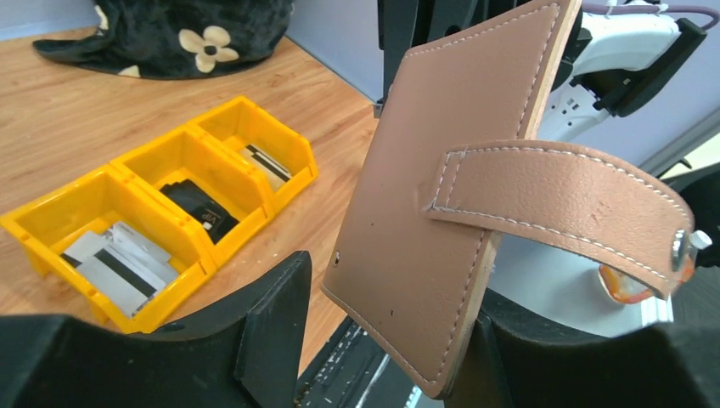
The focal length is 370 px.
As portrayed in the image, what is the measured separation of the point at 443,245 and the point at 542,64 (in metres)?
0.051

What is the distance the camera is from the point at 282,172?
63.2 cm

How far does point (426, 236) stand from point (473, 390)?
1.61 inches

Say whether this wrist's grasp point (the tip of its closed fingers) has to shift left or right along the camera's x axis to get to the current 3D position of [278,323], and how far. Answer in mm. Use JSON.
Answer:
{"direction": "left", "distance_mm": 23}

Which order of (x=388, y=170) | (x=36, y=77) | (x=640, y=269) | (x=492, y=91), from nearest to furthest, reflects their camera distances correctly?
(x=640, y=269), (x=492, y=91), (x=388, y=170), (x=36, y=77)

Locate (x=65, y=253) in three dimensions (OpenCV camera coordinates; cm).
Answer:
(-35.5, 5.4, 42.7)

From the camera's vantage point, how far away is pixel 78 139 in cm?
53.1

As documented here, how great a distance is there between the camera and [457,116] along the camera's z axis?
0.107 meters

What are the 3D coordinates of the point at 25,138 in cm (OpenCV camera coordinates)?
(-47.2, -9.6, 50.2)

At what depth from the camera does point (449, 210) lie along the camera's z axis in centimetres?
9.6

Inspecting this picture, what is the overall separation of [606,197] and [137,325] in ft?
1.450

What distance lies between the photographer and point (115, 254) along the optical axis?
1.450 feet

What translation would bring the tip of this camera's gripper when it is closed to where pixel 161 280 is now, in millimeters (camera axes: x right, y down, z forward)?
(-250, 71, 296)

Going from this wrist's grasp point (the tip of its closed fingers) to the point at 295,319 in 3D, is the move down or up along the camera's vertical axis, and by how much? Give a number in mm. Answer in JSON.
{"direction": "down", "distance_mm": 18}

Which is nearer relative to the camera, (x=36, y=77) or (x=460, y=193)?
(x=460, y=193)

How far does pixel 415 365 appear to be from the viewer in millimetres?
96

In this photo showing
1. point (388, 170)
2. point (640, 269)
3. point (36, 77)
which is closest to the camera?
point (640, 269)

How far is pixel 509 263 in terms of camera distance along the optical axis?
0.733 m

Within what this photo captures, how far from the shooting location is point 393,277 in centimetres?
11.3

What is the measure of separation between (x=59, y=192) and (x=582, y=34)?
0.545 meters

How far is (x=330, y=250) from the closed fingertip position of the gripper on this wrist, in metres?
0.443

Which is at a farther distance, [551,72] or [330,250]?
[330,250]

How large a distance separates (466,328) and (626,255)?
0.036 m

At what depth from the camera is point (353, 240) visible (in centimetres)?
13.9

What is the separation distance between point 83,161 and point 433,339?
60.1cm

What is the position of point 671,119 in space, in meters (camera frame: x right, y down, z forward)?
(0.566, -0.164, 0.672)

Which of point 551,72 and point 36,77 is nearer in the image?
point 551,72
